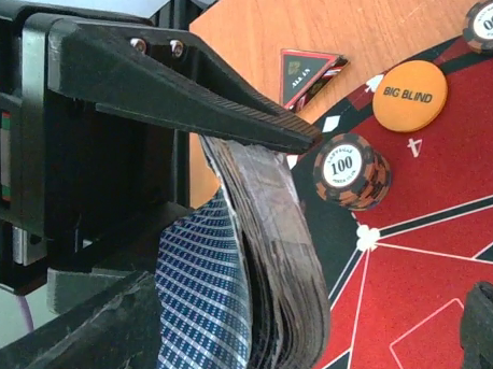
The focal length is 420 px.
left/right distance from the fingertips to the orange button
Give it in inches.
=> right by 2.4 inches
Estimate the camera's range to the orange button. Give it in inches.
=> 10.4 inches
